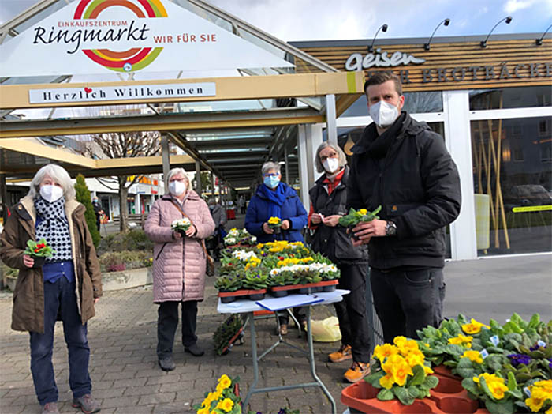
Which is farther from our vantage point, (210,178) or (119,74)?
(210,178)

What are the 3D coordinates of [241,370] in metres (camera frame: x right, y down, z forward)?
(-0.34, 1.62, 4.02)

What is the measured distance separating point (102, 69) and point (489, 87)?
7.42 meters

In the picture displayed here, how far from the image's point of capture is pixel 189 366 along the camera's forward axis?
13.7 feet

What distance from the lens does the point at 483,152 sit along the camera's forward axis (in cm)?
863

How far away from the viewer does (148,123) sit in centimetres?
689

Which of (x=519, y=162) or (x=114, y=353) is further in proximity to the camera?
(x=519, y=162)

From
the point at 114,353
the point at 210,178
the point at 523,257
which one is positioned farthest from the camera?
the point at 210,178

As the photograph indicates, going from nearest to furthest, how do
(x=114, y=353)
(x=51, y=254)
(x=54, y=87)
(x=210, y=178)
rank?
(x=51, y=254) → (x=114, y=353) → (x=54, y=87) → (x=210, y=178)

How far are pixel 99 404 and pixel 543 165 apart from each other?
930 cm

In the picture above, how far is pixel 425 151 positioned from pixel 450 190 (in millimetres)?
258

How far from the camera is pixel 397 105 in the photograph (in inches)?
94.0

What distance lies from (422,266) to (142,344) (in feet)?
13.1

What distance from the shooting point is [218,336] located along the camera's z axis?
4.61m

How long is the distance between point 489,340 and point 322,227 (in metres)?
2.41

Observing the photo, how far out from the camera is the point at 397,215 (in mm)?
2209

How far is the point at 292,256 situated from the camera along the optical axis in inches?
146

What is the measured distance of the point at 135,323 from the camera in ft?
19.5

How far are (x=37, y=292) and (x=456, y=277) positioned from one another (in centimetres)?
640

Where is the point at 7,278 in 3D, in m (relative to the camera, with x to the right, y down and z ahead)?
(-5.78, 1.54, 8.70)

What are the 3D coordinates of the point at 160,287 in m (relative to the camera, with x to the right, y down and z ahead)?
(-1.17, 0.81, 4.10)

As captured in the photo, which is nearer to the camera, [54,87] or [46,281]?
[46,281]

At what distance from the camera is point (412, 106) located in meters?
8.48
